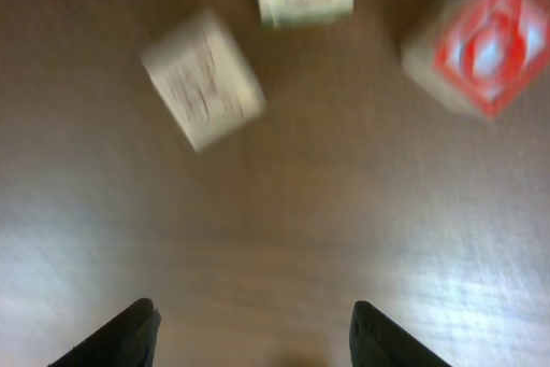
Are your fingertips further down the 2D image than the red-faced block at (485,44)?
Yes.
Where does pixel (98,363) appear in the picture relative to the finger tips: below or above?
Pixel (98,363) appears below the finger tips in the picture.
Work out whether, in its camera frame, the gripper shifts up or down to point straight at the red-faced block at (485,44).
Move up in the image.
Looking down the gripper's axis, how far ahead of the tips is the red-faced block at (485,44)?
48 mm more.
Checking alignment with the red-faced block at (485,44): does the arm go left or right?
Right for the red-faced block at (485,44).
